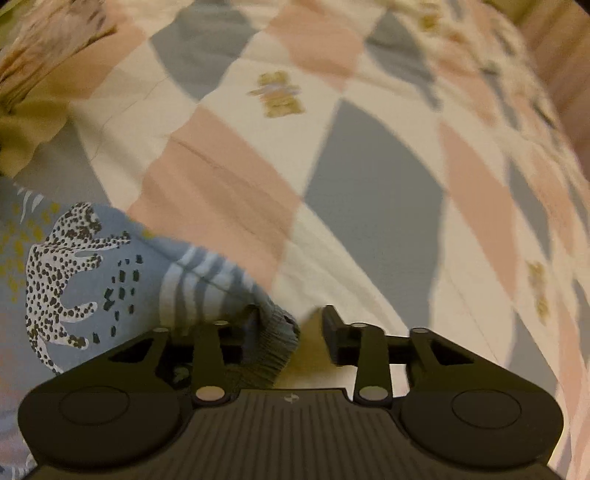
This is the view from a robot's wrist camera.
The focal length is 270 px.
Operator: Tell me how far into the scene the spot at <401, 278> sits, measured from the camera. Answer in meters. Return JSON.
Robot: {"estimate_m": 0.188}
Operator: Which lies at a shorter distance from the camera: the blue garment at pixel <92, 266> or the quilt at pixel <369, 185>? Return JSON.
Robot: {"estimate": "blue garment"}
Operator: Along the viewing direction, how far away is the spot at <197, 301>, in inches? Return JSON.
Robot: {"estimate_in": 5.9}
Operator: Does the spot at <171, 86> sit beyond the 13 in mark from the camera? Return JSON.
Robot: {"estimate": false}
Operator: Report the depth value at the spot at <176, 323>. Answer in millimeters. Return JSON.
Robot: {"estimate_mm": 142}
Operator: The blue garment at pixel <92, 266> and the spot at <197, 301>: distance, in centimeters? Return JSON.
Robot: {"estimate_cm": 7.2}
